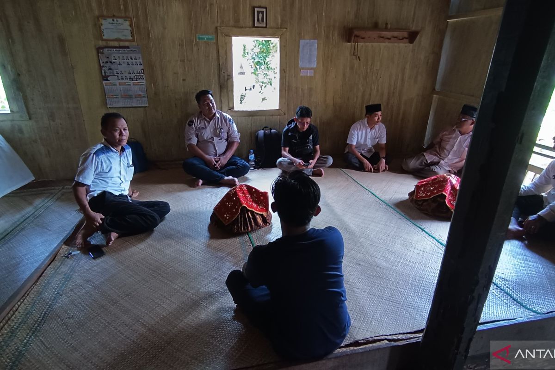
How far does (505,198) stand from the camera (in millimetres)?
1006

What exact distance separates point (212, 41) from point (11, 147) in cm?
236

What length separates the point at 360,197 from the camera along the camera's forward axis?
3.11 meters

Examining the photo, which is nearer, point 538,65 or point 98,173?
point 538,65

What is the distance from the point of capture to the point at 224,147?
3.68 meters

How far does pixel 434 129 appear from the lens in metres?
4.50

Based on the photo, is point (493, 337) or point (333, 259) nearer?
point (333, 259)

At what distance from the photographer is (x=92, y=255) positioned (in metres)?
2.14

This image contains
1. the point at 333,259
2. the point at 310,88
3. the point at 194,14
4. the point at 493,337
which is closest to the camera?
the point at 333,259

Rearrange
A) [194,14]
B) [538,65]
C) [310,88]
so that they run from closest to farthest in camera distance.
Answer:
[538,65]
[194,14]
[310,88]

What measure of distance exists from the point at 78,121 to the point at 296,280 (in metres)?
3.34

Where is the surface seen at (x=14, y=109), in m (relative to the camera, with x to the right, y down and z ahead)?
(-2.64, -0.76, 3.20)

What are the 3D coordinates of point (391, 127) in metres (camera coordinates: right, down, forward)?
(1.62, -0.82, 4.50)

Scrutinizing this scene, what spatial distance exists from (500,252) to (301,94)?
130 inches

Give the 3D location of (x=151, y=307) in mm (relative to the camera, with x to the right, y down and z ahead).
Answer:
(-683, 661, 1718)

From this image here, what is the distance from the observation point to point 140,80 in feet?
11.6

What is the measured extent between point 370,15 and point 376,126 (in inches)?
53.3

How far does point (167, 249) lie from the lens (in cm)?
223

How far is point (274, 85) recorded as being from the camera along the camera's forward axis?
3.98 meters

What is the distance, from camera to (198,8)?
342cm

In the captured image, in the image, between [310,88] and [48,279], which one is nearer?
[48,279]

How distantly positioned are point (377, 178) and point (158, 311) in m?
2.72

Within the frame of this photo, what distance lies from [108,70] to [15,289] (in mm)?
2399
